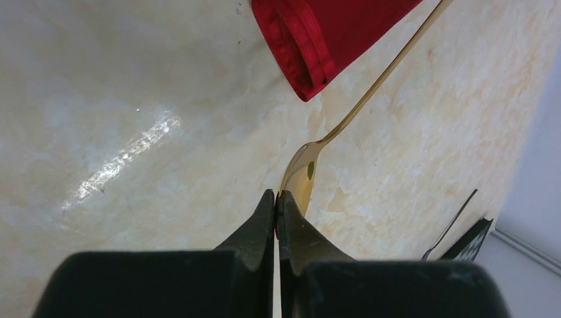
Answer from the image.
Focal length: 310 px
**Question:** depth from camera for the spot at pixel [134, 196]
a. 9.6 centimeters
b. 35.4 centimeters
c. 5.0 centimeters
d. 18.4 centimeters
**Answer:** d

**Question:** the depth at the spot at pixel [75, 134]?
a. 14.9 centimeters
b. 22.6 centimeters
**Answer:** a

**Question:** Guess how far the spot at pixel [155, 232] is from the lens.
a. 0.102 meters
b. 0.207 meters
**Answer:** b

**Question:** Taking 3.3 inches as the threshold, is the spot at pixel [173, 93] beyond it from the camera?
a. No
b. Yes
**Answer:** b

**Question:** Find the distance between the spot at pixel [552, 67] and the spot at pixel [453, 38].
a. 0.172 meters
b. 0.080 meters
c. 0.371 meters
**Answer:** c

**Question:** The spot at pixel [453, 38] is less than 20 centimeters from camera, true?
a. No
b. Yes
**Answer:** a

